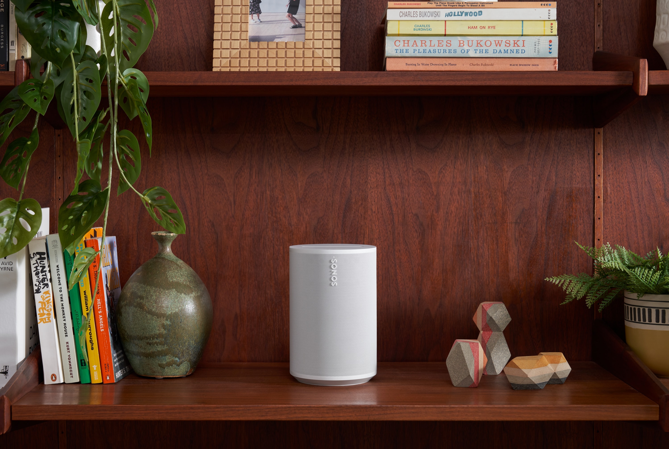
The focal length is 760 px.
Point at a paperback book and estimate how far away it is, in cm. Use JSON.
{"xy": [472, 47], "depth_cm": 102.7}
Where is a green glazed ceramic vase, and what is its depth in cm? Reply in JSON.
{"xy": [164, 315], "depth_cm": 102.4}
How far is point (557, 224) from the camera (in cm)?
115.8
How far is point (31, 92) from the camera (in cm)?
84.0
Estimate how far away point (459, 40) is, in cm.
102.8
